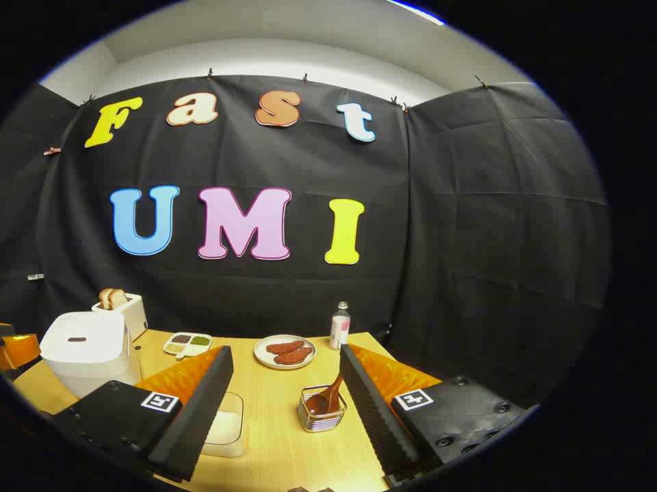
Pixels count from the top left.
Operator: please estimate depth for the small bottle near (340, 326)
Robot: about 674 mm
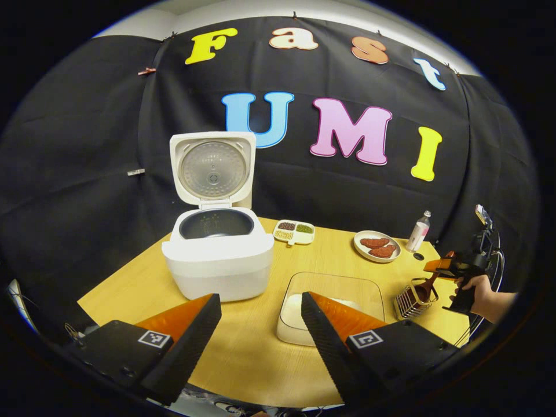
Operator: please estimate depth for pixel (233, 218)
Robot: about 564 mm
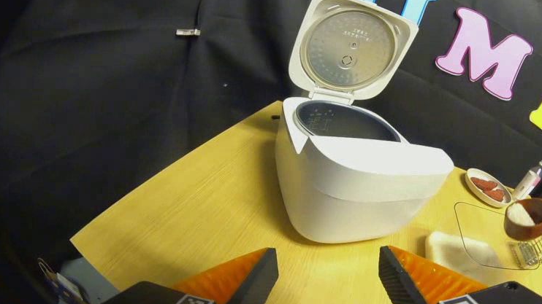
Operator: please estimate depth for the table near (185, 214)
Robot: about 355 mm
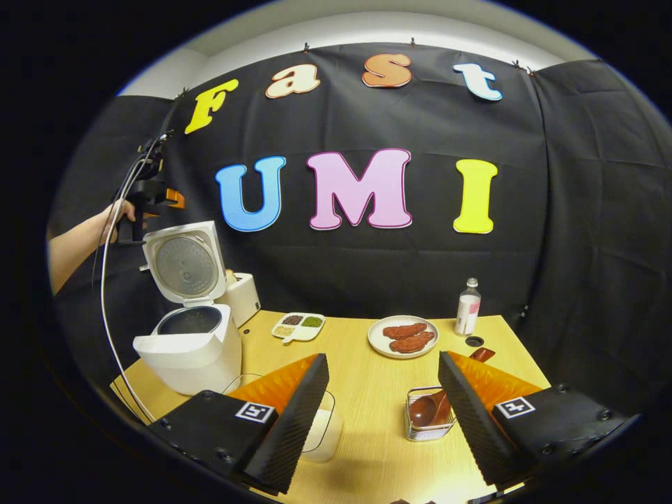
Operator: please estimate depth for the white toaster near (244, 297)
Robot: about 750 mm
